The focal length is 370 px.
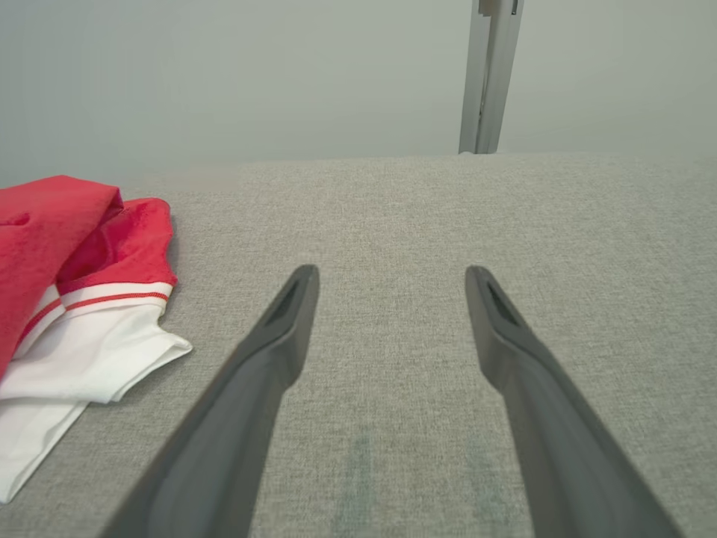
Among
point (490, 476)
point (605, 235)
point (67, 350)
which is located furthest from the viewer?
point (605, 235)

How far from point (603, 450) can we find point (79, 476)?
0.642ft

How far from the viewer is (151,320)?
0.208 metres

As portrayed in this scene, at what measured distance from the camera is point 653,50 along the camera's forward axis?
0.538m

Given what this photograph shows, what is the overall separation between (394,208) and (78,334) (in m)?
0.216

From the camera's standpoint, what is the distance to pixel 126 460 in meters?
0.161

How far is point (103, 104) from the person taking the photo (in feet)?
1.972

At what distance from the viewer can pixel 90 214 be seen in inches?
8.82

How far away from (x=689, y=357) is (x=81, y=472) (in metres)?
0.287

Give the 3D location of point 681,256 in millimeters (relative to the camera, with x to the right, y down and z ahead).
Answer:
(213, -8, 222)

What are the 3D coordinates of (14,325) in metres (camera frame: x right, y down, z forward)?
(-0.165, 0.027, 0.179)

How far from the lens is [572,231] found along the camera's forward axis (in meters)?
0.249

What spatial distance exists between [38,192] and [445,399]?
0.273m

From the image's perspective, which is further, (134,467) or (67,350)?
(67,350)

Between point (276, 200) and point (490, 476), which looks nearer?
point (490, 476)

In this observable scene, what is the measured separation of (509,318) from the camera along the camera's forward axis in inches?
3.33

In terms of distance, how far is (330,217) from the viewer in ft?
0.931

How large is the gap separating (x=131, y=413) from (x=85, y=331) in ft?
0.190

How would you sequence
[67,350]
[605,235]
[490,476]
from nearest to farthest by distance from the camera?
1. [490,476]
2. [67,350]
3. [605,235]

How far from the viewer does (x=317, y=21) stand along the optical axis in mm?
528

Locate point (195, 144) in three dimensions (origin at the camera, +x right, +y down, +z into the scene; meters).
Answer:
(-0.284, -0.218, 0.647)

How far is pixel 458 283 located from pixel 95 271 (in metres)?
0.224
